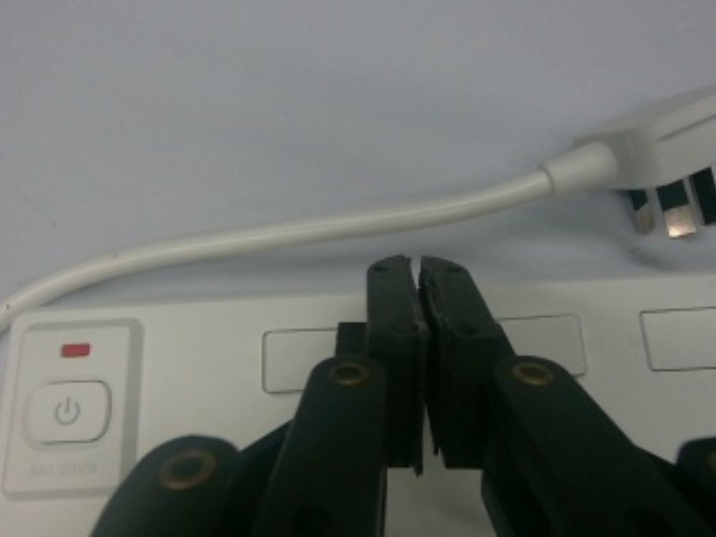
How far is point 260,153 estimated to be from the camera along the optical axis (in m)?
0.15

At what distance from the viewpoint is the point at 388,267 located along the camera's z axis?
0.10 meters

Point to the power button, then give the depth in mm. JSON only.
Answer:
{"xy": [66, 410], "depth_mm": 111}

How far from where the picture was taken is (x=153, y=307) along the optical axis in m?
0.12

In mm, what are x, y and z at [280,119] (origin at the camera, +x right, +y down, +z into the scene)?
(-25, -48, 157)

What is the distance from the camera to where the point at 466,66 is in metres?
0.16

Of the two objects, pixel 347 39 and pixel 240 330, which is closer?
pixel 240 330

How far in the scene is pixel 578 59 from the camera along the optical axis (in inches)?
6.17

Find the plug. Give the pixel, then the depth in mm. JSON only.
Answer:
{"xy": [681, 139], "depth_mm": 111}

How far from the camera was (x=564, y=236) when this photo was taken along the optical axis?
142mm

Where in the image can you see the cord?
[267,236]

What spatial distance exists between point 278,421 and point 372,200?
2.79 inches

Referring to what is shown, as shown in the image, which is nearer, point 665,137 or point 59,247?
point 665,137

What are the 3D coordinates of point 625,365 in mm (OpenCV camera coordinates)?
(61, 22, 108)

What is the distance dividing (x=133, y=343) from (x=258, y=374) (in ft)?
0.10

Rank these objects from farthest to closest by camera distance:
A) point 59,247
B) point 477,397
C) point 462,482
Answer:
point 59,247 → point 462,482 → point 477,397

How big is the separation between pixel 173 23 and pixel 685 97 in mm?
162

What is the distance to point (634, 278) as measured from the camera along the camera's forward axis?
113mm

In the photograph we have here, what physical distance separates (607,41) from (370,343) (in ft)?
0.47

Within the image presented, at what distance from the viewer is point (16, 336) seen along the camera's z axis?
0.387 ft
